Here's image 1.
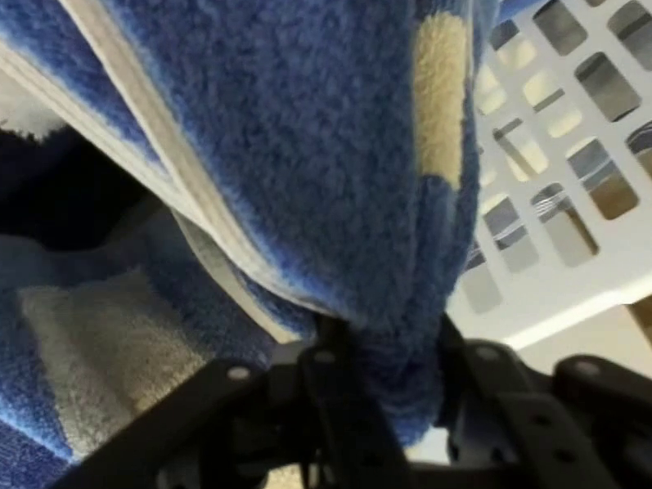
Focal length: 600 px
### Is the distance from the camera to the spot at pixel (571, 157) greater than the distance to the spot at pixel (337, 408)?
Yes.

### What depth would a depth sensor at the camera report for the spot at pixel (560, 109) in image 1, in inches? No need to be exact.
17

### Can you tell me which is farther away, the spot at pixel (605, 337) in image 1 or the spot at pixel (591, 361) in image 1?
spot at pixel (605, 337) in image 1

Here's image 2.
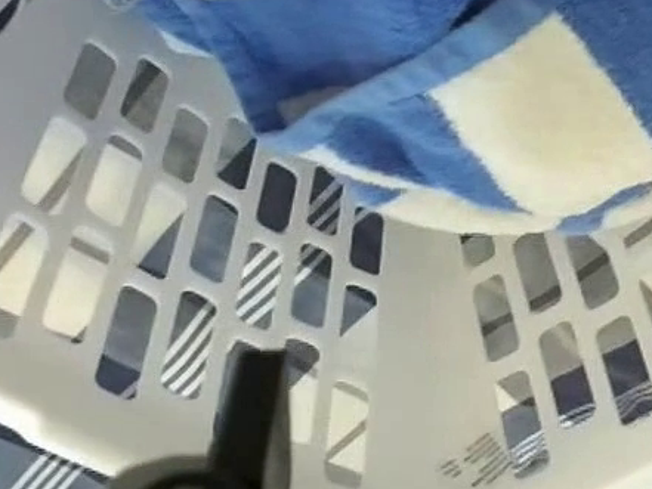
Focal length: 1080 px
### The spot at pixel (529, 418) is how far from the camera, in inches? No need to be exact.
23

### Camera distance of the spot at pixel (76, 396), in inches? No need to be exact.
19

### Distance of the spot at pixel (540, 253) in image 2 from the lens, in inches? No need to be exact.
25

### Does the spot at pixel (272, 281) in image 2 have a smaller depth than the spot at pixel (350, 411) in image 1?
No.

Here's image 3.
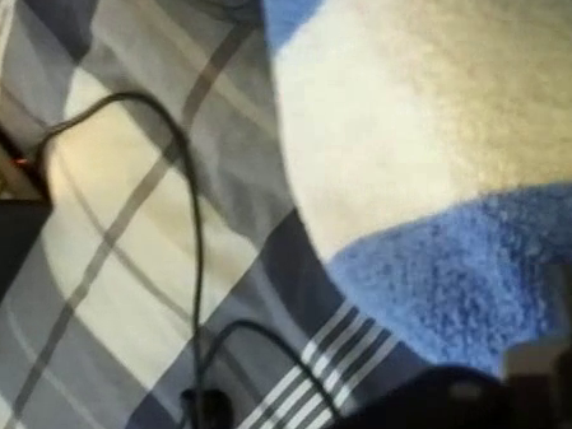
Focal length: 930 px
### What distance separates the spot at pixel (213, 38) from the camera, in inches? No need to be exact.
20

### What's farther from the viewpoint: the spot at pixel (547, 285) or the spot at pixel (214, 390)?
spot at pixel (214, 390)

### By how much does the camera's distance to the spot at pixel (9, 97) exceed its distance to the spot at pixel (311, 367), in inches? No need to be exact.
4

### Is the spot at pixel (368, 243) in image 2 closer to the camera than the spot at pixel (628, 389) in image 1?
No.

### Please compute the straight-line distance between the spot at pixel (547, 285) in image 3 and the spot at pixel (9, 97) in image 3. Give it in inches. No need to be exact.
21

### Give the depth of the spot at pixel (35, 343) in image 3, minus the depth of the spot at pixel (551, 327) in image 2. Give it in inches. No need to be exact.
5

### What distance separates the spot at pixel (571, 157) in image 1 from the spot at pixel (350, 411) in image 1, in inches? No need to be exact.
15

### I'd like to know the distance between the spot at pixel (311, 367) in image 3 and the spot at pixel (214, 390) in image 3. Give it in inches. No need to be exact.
3

